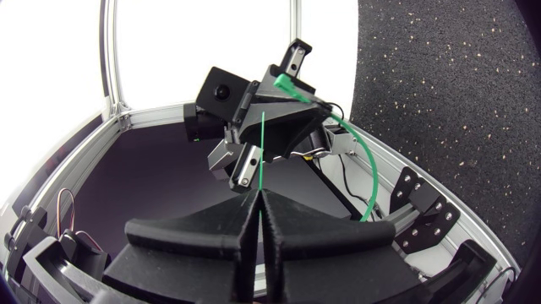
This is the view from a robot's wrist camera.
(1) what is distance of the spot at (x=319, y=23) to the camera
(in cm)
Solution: 54.1 centimeters
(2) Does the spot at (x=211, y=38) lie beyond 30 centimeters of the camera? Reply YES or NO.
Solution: YES
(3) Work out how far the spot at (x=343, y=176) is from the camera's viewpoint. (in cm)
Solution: 55.6 centimeters
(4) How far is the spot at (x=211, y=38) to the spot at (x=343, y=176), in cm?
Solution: 68.0 centimeters
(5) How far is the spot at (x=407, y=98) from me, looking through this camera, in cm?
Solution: 29.4 centimeters
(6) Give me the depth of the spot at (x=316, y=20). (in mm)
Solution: 556 millimeters
